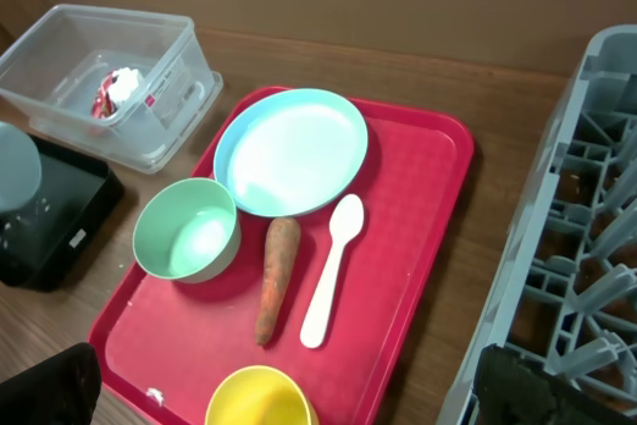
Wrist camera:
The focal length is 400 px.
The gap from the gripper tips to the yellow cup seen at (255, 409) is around 9.5 in.
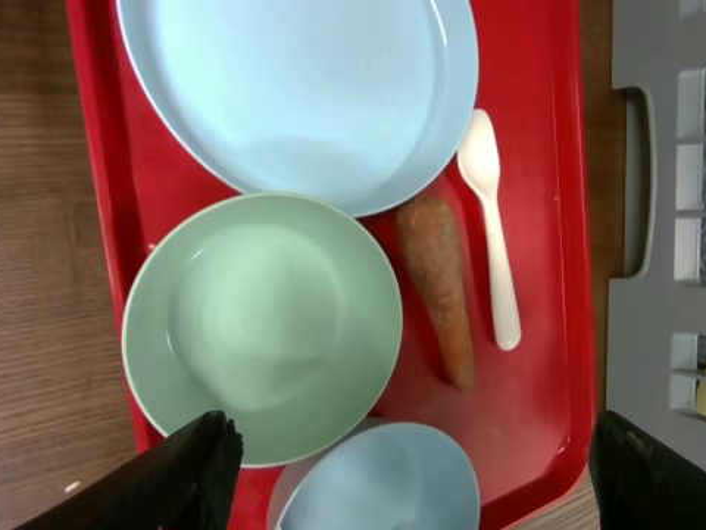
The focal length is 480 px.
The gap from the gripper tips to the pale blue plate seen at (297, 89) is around 8.2 in.
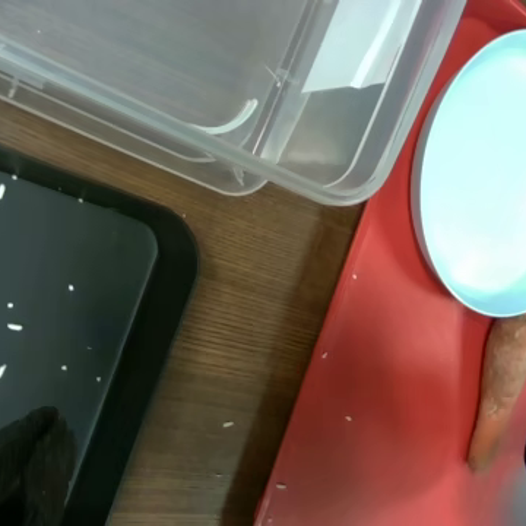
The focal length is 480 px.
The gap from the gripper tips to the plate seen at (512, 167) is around 11.5 in.
